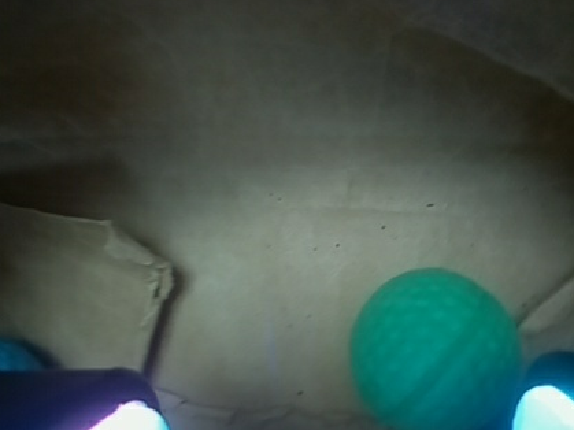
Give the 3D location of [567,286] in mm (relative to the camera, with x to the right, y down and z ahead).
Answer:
(76, 19, 116)

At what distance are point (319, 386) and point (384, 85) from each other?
83 millimetres

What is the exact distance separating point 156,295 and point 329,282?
0.164 feet

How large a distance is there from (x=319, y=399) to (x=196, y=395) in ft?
0.118

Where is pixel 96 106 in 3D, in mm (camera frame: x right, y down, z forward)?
(-52, -30, 127)

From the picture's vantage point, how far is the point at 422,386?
9.0 cm

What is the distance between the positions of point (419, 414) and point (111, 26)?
4.26 inches

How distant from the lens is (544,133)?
0.116 metres

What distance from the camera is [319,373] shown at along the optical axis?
0.412 ft

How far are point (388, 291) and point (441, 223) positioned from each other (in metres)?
0.034

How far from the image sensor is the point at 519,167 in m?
0.122

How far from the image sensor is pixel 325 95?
0.119 m

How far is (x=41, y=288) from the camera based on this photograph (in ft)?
0.454

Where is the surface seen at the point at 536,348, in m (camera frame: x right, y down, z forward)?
(0.068, 0.036, 0.115)

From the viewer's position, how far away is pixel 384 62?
0.107 metres

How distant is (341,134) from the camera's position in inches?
5.03

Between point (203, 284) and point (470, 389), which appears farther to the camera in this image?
point (203, 284)

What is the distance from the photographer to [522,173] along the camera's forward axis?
12.2cm

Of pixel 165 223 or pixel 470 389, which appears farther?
pixel 165 223
